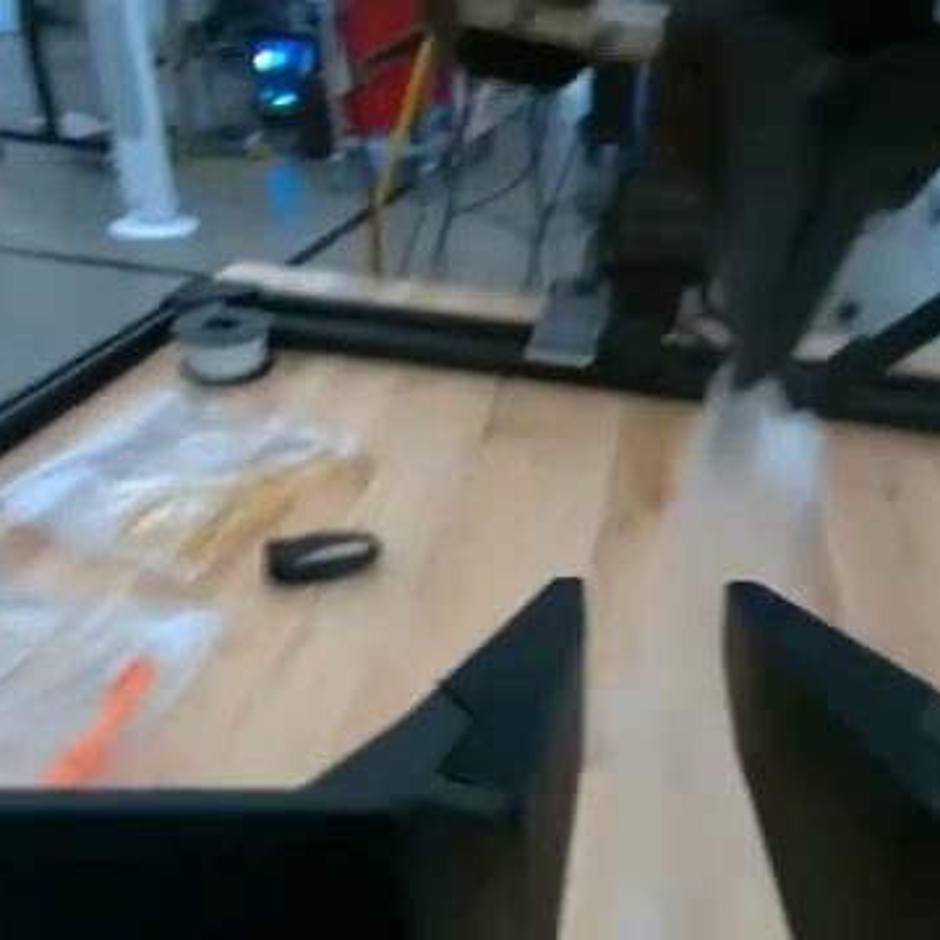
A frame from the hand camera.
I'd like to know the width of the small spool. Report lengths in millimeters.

58

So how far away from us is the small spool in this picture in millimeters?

612

